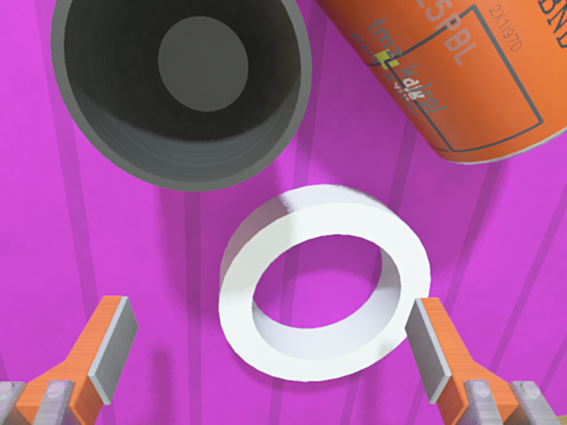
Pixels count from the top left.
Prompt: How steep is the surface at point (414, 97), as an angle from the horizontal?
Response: 71°.

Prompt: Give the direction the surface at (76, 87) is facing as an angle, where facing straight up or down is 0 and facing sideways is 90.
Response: 88°.

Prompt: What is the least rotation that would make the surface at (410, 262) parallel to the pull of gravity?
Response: 90°.

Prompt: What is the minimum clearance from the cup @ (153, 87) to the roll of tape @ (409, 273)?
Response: 0.041 meters.

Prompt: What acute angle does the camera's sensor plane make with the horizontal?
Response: 25°.

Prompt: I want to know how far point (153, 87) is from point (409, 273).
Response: 0.142 meters.

